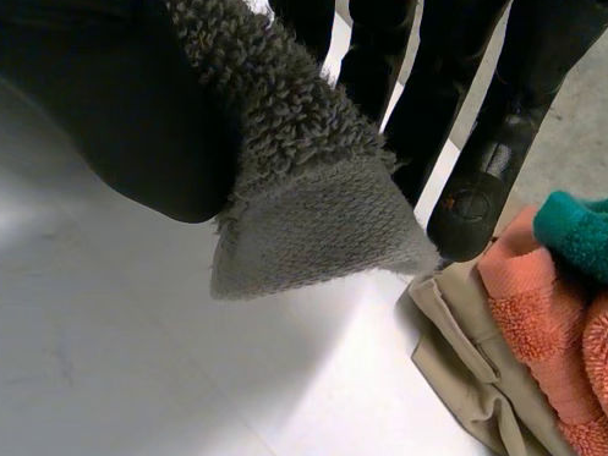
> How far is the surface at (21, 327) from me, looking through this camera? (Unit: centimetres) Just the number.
12.7
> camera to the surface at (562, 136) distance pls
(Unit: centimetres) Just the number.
57.3
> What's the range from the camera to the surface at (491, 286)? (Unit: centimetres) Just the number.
21.1
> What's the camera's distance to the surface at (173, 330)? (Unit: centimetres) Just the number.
15.8
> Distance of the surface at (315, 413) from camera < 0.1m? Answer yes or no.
no
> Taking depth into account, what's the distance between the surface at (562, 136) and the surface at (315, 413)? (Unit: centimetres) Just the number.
53.1
